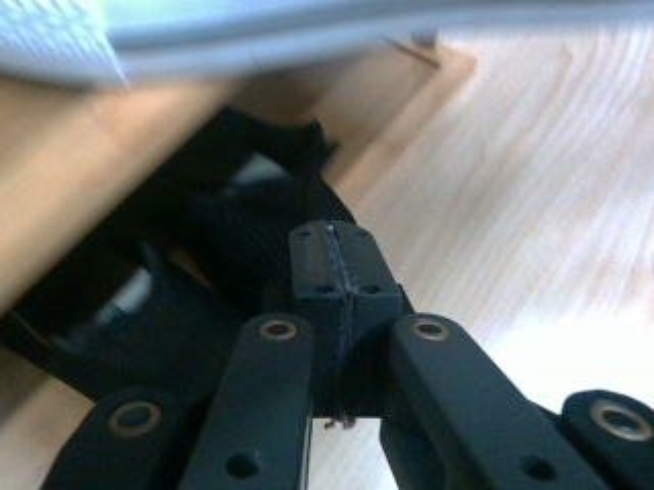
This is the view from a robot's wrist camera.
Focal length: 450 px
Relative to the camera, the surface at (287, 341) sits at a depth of 0.07 metres.
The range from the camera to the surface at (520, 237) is 0.31 metres.
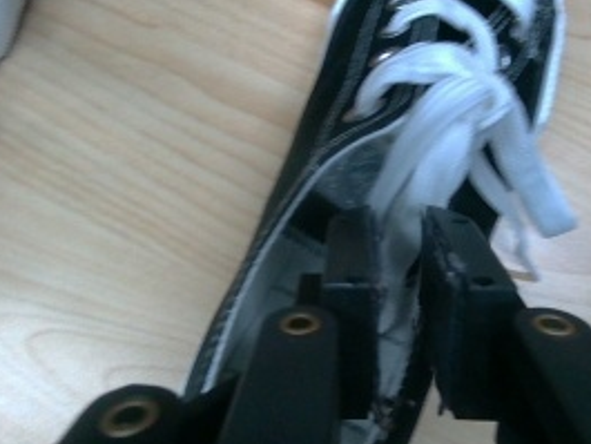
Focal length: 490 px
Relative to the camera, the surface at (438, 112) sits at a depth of 0.13 metres.
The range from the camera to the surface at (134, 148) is 0.20 metres.
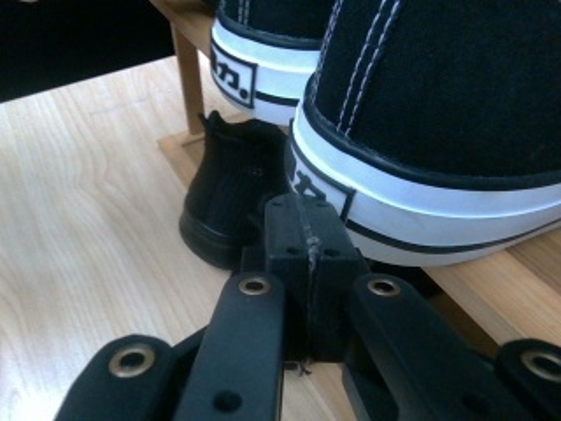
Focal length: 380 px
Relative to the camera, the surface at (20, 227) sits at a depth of 0.34 metres.
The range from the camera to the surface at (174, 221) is 0.35 metres.
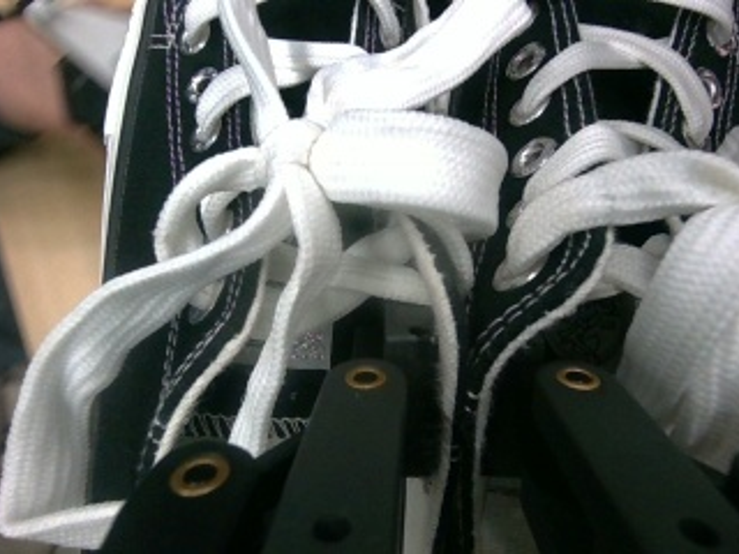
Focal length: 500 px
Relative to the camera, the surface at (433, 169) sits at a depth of 0.08 metres.
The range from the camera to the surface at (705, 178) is 0.07 metres.
